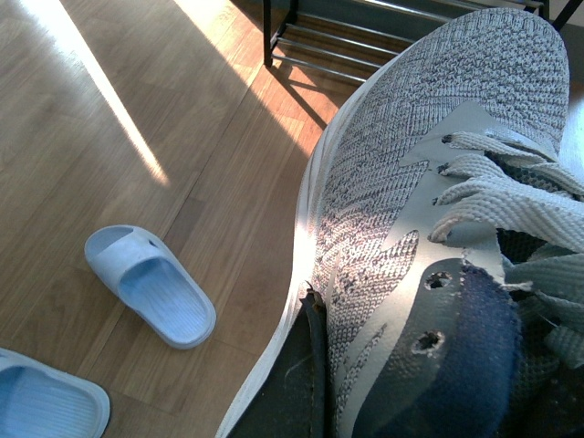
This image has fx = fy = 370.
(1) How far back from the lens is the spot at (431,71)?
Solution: 0.129 meters
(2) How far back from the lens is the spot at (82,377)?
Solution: 0.497 meters
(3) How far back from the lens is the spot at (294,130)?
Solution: 0.716 meters
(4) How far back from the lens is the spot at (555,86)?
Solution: 0.127 meters
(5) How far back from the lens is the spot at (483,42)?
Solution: 0.133 meters
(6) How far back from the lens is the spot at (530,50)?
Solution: 0.130 meters
